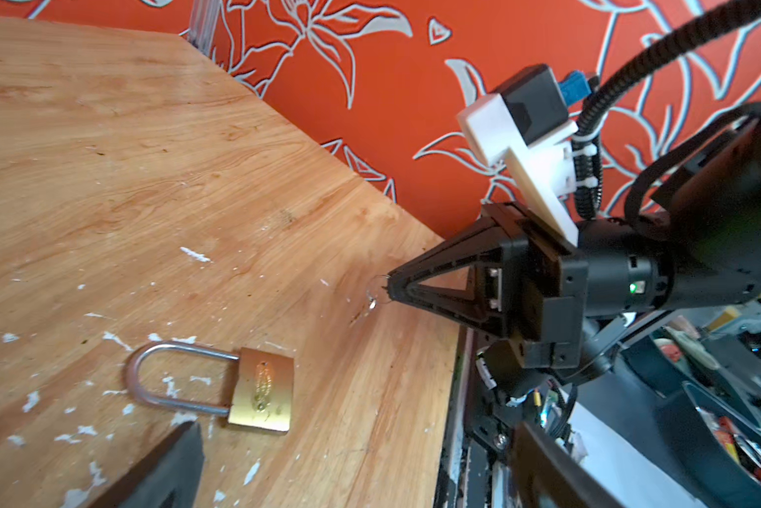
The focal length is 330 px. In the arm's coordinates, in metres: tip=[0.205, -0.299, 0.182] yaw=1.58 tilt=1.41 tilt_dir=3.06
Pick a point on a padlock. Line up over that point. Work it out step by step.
Padlock: at (262, 397)
Going straight down, the gripper lands: below the image
Offset right in the image ≈ 0.005 m
Offset up in the image ≈ 0.093 m
Image right, in the arm's axes = (cos(yaw), sin(yaw)) = (cos(1.58), sin(1.58)) = (-0.009, 1.000)
Image up, in the arm's axes = (-sin(yaw), cos(yaw)) = (-1.000, -0.009)
Move = offset right * image right + offset up * image up = 0.005 * (-0.009, 1.000) + 0.093 * (-1.000, -0.009) = (-0.093, 0.004) m
Goal = tip + move = (0.205, -0.299) + (-0.093, 0.004) = (0.112, -0.295) m
Length of the move = sqrt((-0.093)^2 + 0.004^2) = 0.093 m
Lined up before the move (within 0.02 m)? 0.093 >= 0.02, so no
